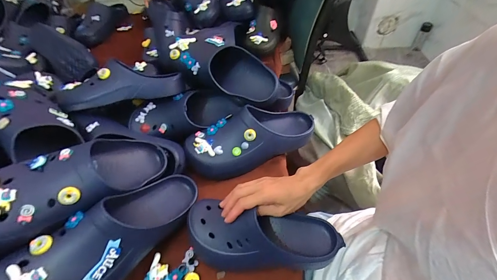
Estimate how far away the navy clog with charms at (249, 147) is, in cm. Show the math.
Endpoints: (193, 169), (310, 115)
Real size ≈ 29.1 cm
Apparent size = √((310 − 193)² + (169 − 115)²) = 129 px
Focal length ≈ 240 px
Distance from the camera = focal length × real size / apparent size = 240 × 29.1 / 129 = 54.1 cm
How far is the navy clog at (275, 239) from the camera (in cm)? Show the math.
Endpoints: (187, 218), (344, 246)
Real size ≈ 27.0 cm
Apparent size = √((344 − 187)² + (246 − 218)²) = 159 px
Distance from the camera = focal length × real size / apparent size = 240 × 27.0 / 159 = 40.8 cm
